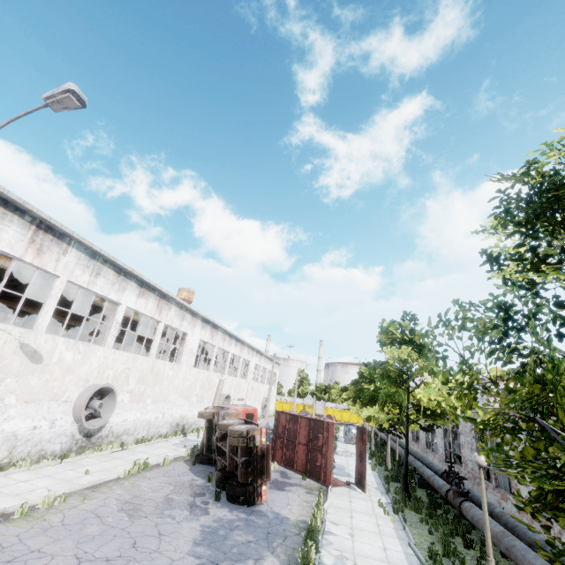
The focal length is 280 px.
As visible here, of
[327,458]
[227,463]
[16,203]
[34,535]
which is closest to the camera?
[34,535]

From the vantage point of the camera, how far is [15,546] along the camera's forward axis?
6906 mm

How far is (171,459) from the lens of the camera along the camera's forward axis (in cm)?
1611

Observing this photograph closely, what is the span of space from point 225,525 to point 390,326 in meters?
12.7

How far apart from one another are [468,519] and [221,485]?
32.3ft

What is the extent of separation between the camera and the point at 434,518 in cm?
1167

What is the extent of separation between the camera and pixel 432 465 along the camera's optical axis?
18375mm

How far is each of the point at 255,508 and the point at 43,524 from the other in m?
6.74

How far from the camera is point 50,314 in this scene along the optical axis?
12.9m

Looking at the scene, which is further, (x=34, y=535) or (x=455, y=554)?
(x=455, y=554)

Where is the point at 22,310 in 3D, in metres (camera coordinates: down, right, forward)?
(2.51, -23.44, 25.47)

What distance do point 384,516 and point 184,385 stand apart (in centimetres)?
1738

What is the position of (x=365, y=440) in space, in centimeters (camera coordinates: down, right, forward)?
(862, 451, 1545)

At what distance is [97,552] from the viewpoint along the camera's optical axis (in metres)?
7.10

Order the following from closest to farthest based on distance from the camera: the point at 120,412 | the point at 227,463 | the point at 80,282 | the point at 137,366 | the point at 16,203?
the point at 16,203, the point at 227,463, the point at 80,282, the point at 120,412, the point at 137,366

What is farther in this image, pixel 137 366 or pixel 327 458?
pixel 137 366

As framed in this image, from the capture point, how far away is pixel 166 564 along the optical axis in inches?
275

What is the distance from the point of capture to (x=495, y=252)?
517 cm

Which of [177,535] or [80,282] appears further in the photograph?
[80,282]

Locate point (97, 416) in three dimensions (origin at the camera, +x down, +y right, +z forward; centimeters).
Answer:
(730, -1010, 1542)

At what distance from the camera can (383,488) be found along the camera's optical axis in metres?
16.2

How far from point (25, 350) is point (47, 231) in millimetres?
5217

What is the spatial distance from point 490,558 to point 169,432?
21267 millimetres
